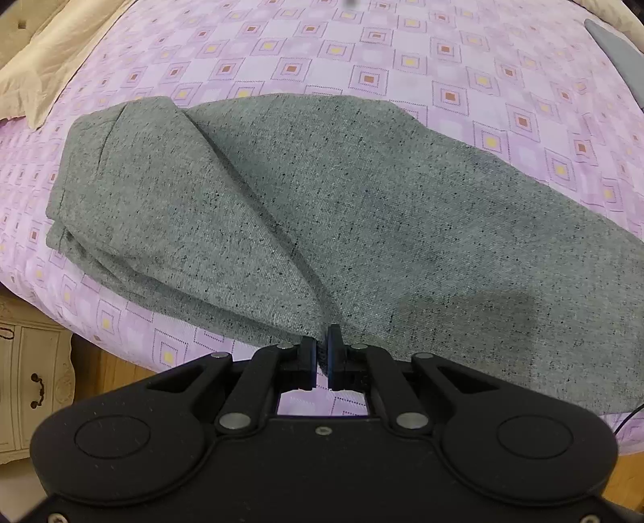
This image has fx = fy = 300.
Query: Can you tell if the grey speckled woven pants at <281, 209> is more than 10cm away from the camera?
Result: Yes.
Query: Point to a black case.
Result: No black case in view.
